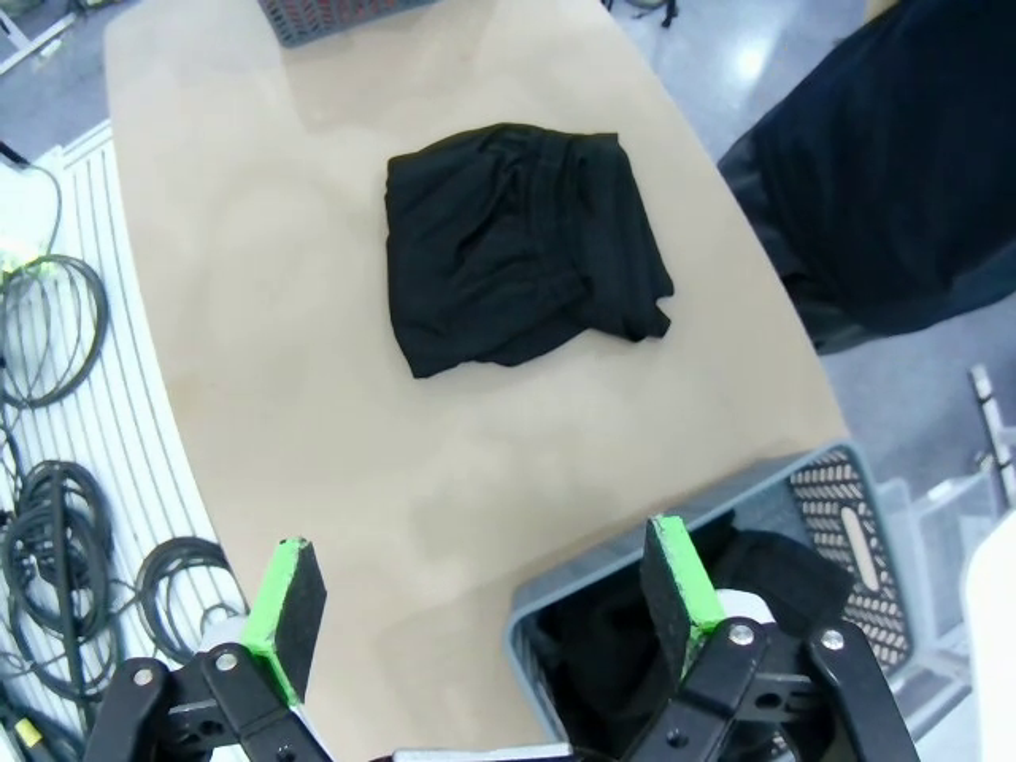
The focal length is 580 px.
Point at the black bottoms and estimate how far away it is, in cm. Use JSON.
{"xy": [516, 248], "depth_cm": 48.2}
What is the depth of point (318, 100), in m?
0.54
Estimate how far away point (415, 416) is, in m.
0.50
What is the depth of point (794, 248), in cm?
67.5
